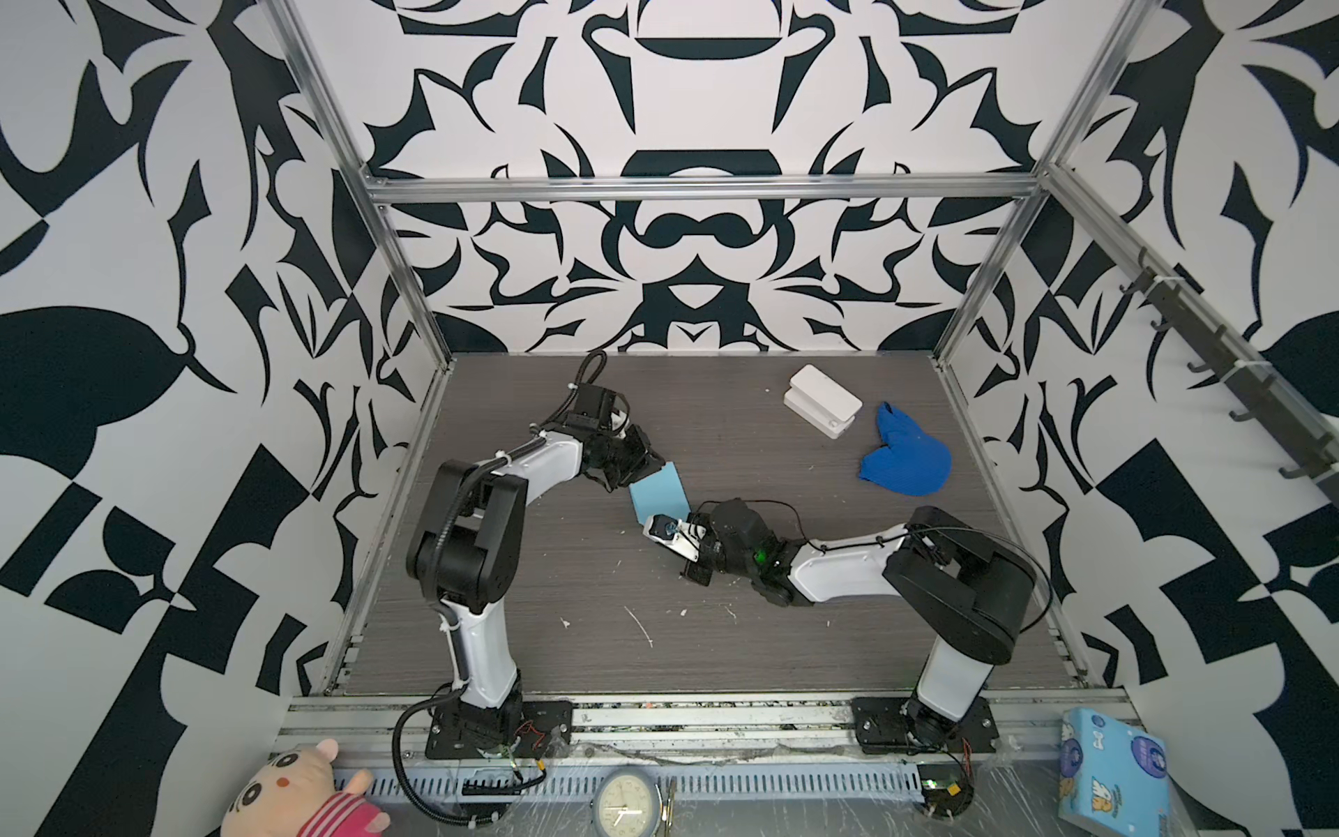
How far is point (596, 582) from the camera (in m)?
0.898
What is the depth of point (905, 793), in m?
0.714
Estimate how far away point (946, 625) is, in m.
0.491
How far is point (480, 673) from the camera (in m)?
0.601
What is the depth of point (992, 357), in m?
1.096
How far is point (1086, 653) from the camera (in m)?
0.865
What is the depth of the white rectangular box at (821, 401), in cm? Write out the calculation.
Endpoints: (788, 379), (854, 423)
Actual span: about 15.7 cm
Span in the image = sqrt((854 - 788)^2 + (423 - 379)^2) = 79 px
Focal length: about 530 px
Depth = focal length * actual span / span in the image = 530 * 15.7 / 79 = 105.3 cm
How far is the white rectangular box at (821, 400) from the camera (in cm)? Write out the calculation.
Endpoints: (806, 423), (836, 378)
Actual span: about 11.2 cm
Span in the image = sqrt((836 - 806)^2 + (423 - 378)^2) = 54 px
Depth = focal length * actual span / span in the image = 530 * 11.2 / 54 = 109.9 cm
